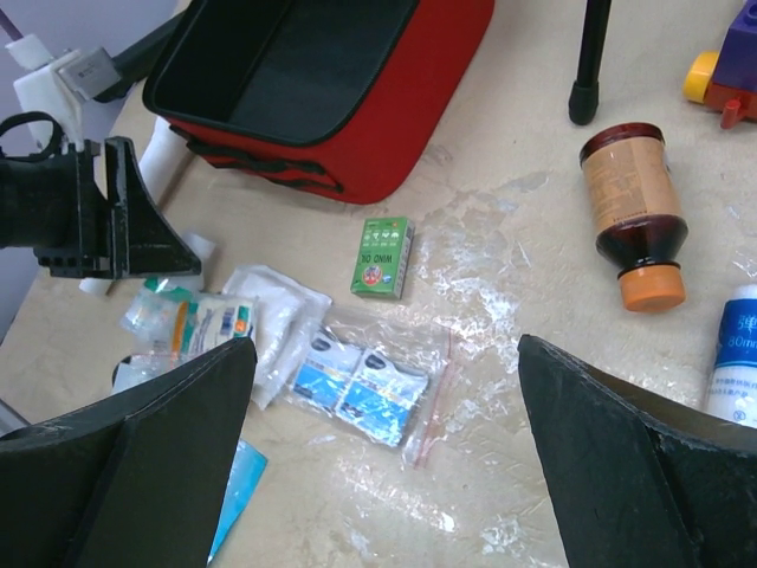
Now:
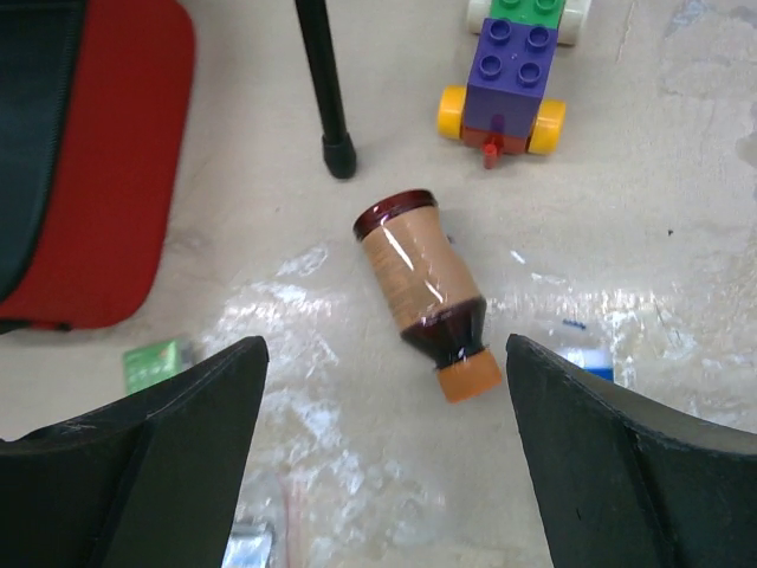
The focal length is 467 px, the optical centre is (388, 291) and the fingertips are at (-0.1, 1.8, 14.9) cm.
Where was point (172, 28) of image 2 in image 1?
out of view
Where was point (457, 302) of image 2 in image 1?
[659, 214]
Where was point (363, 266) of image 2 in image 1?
[576, 194]
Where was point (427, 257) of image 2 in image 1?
[642, 175]
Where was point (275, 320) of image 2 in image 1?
[486, 223]
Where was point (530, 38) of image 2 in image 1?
out of view
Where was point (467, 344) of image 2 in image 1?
[659, 257]
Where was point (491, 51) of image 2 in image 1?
out of view
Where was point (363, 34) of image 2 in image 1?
[634, 13]
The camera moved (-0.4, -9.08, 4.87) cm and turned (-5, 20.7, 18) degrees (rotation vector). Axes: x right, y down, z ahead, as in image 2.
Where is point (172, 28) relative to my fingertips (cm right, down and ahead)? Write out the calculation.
Match in image 1: out of view, so can't triangulate
Depth ≈ 26.5 cm
Right of the camera ≈ -12.4 cm
Down from the camera ≈ -15.1 cm
Offset = (right, down, depth) − fingertips = (-12.4, -15.1, 26.5) − (-0.1, 1.8, 14.9) = (-12.3, -16.9, 11.6) cm
Between the fingers? no
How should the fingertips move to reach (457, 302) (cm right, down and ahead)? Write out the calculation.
Match in image 1: (659, 214)
Lens distortion: small
Without the rotation = (659, 214) rotated by (5, -20.7, -18) degrees = (433, 135)
Disparity in y = 135 − 302 = -167 px
Pixels from centre = 135 − 291 = -156 px
Depth = (focal length × move down − pixels from centre × move ahead) ÷ disparity = (467 × (-9.08) − (-156) × 4.87) ÷ (-167) = (-4240.36 − (-759.72)) ÷ (-167) = -3480.64 ÷ (-167) = 20.8 cm
Right of the camera = (x − centre x) × depth ÷ focal length = (457 − 388) × 20.8 ÷ 467 = 3.1 cm
Down from the camera = (y − centre y) × depth ÷ focal length = (302 − 291) × 20.8 ÷ 467 = 0.5 cm
Offset = (right, down, depth) − fingertips = (3.1, 0.5, 20.8) − (-0.1, 1.8, 14.9) = (3.2, -1.3, 5.9) cm
Between the fingers? no
